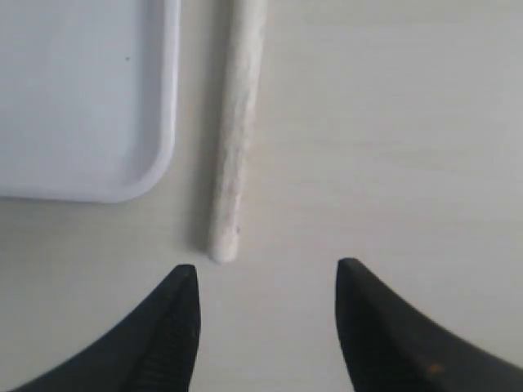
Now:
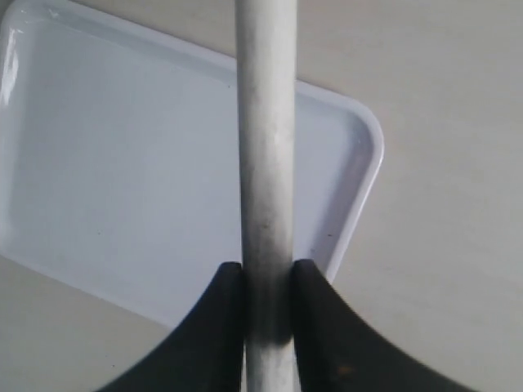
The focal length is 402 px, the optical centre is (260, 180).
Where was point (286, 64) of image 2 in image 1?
moved
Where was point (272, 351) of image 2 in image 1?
moved
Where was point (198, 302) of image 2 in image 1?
on the gripper
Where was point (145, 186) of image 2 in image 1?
out of view
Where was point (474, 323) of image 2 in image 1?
[398, 26]
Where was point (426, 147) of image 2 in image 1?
out of view
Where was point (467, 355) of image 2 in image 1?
[404, 81]
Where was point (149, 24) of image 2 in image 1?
out of view
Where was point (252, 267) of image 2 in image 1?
moved
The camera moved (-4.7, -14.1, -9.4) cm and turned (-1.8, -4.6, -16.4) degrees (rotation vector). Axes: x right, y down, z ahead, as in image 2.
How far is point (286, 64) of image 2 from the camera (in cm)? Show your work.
In image 1: it moved, so can't triangulate
Estimated depth ≈ 9.0 cm
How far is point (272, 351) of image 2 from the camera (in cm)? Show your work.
In image 1: it moved, so can't triangulate
Estimated depth ≈ 11.0 cm
